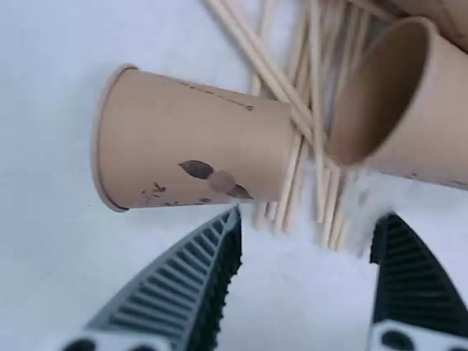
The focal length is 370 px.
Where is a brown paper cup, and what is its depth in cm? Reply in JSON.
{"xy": [423, 114], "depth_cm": 14.5}
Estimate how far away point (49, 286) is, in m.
0.28
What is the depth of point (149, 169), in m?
0.17
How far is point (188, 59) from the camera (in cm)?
21.9
